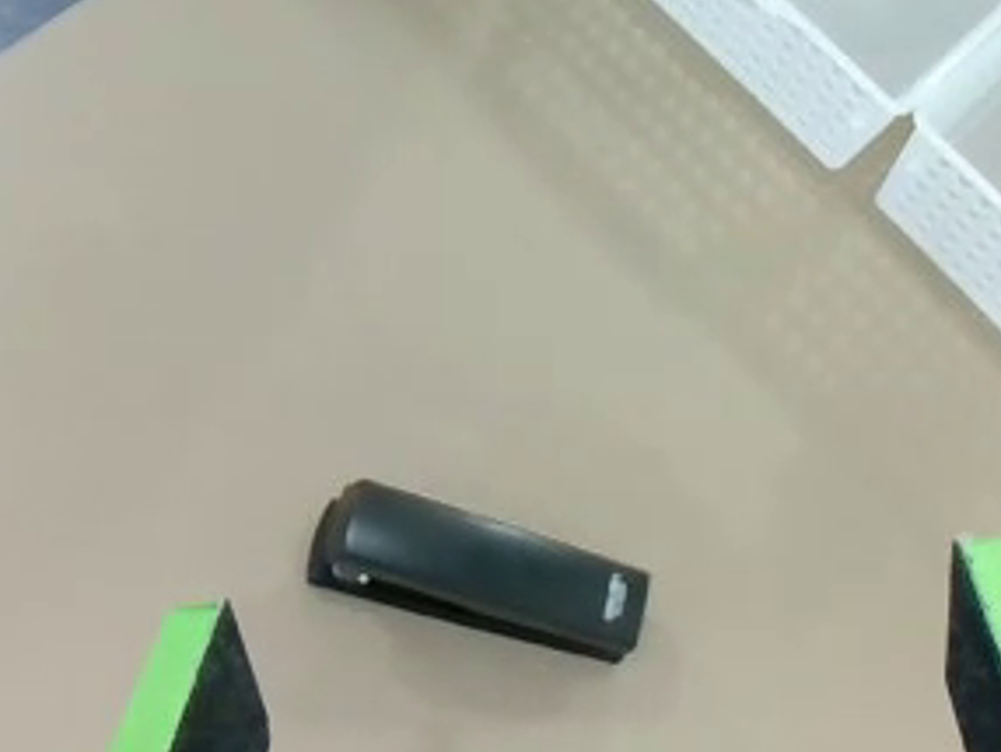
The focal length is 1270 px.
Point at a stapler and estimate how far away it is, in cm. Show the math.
Location: (477, 568)
Endpoints: (315, 527), (640, 612)
Apparent span = sqrt((640 - 315)^2 + (612 - 527)^2) = 336 px
Physical span ≈ 11.6 cm
Distance from the camera = focal length * physical span / apparent span = 1270 * 11.6 / 336 = 43.8 cm
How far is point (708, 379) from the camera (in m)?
0.508
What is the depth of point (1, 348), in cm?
47.2
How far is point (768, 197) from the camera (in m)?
0.548
